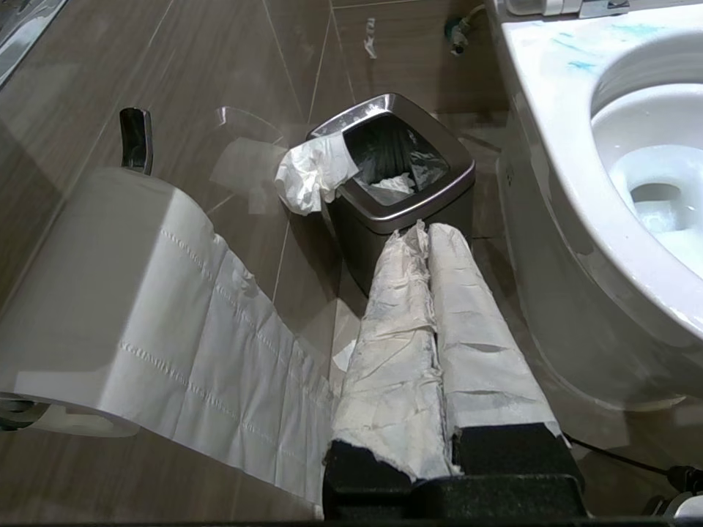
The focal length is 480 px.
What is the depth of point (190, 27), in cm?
39.7
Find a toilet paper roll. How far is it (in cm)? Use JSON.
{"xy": [140, 339], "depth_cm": 18.5}
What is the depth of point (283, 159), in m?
0.629
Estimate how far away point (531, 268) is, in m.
0.789
